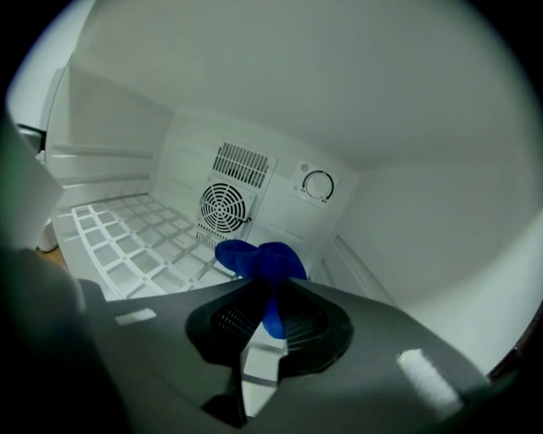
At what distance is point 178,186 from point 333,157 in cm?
26.6

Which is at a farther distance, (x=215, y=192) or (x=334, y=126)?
(x=215, y=192)

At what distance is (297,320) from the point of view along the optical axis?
7.9 centimetres

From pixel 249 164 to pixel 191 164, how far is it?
109mm

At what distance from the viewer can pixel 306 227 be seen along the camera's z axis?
19.0 centimetres

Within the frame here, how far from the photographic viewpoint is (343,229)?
0.160m

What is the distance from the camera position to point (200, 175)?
0.196m

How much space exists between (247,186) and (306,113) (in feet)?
0.423

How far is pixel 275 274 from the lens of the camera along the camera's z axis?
4.30 inches

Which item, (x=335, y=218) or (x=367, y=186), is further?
(x=335, y=218)

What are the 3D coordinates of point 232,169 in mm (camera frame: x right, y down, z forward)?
(-66, -71, 189)

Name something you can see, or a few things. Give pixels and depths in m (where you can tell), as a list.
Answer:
- fan grille (224, 207): 0.189 m
- dial (316, 186): 0.177 m
- blue cloth (259, 259)
- wire shelf (136, 233)

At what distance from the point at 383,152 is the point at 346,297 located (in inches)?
4.70

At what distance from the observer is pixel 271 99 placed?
0.091 m

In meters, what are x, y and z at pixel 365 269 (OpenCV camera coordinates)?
(0.080, 0.049, 0.094)

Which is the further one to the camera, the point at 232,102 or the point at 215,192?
the point at 215,192

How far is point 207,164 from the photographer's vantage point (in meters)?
0.191

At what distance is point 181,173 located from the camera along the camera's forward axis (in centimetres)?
19.9
